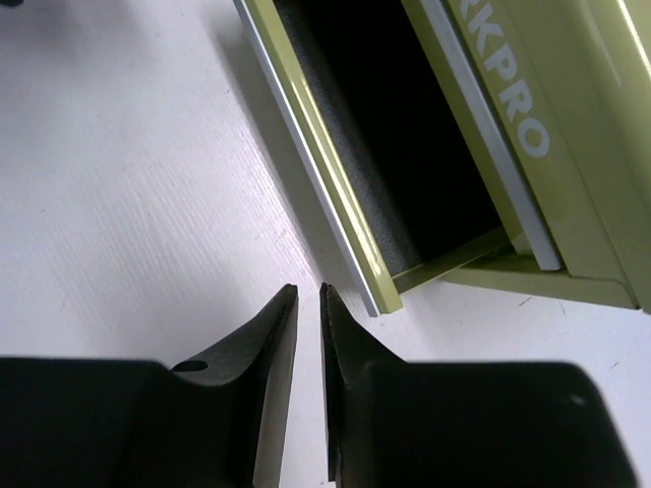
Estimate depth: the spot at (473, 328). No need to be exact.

0.33 m

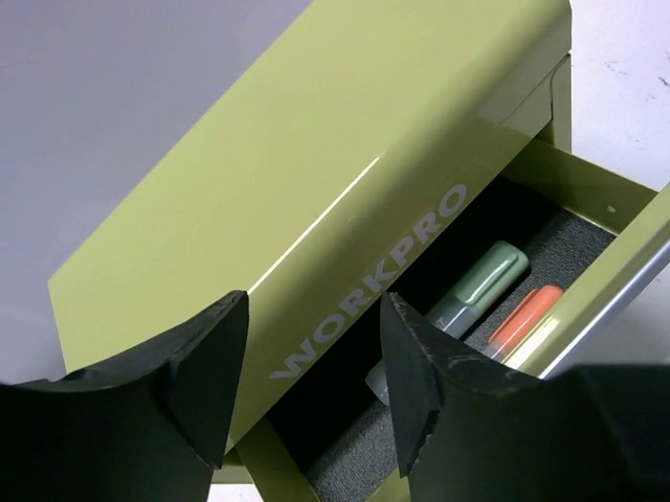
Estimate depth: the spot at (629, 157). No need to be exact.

0.32 m

